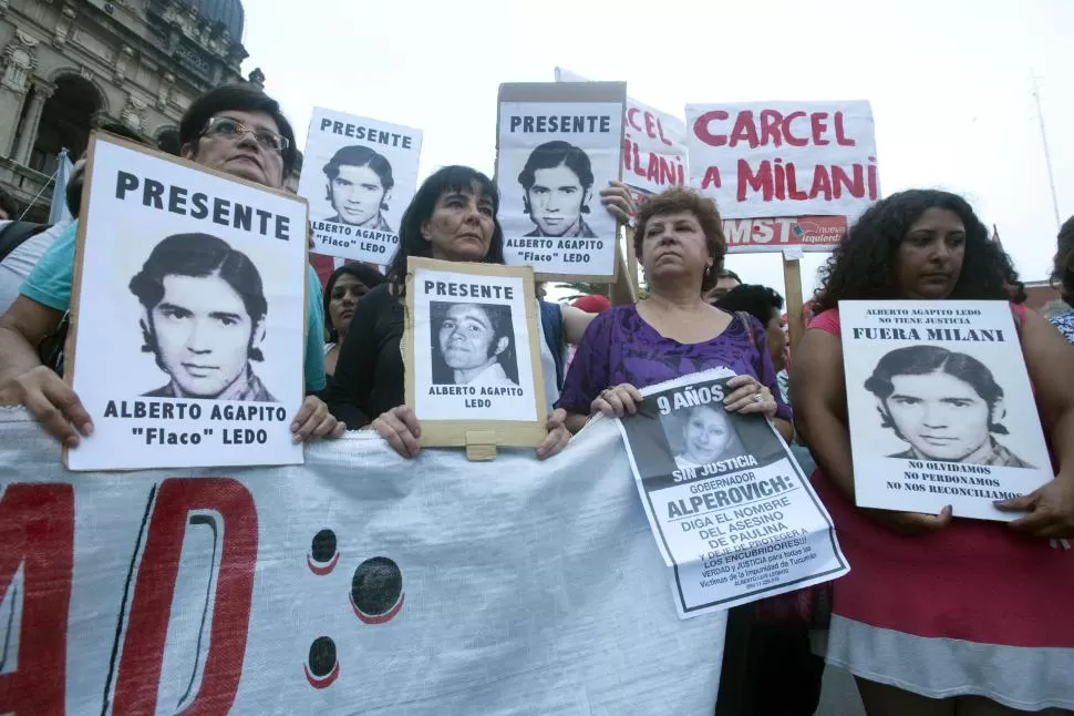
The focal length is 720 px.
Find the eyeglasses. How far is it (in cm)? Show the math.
Pixel: (243, 131)
Opposite edges: (206, 124), (289, 145)
Span in the image = sqrt((289 - 206)**2 + (145 - 124)**2) = 86 px
True span ~ 15.3 cm
Depth = focal length * true span / span in the image = 720 * 15.3 / 86 = 128.1 cm
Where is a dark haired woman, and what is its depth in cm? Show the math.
Pixel: (381, 321)
Opposite edges: (363, 426), (498, 195)
Span in the image = sqrt((498 - 363)**2 + (426 - 195)**2) = 268 px
True span ~ 55.2 cm
Depth = focal length * true span / span in the image = 720 * 55.2 / 268 = 148.3 cm
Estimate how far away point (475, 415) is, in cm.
111.6
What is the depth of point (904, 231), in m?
1.34
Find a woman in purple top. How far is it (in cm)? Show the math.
Pixel: (672, 325)
Opposite edges: (632, 411), (708, 198)
Span in the image = sqrt((708 - 632)**2 + (411 - 198)**2) = 226 px
True span ~ 42.7 cm
Depth = focal length * true span / span in the image = 720 * 42.7 / 226 = 136.0 cm
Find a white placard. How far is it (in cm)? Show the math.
Pixel: (187, 317)
Opposite edges: (174, 161), (200, 463)
Span in the image = sqrt((200 - 174)**2 + (463 - 161)**2) = 303 px
True span ~ 41.0 cm
Depth = focal length * true span / span in the image = 720 * 41.0 / 303 = 97.4 cm
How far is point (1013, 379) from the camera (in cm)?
115.7
